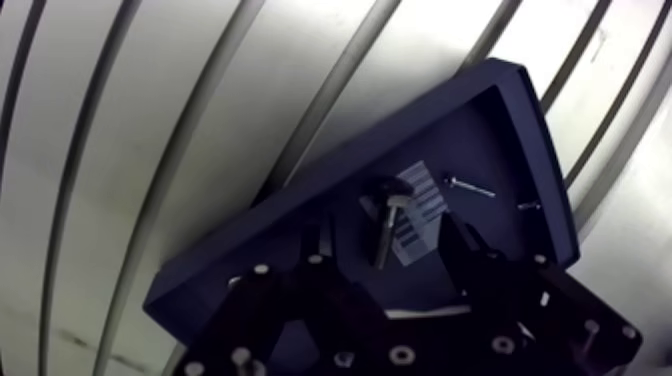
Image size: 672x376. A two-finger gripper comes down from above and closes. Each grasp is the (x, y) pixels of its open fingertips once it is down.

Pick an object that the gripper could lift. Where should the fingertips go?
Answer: [[348, 217], [415, 228]]

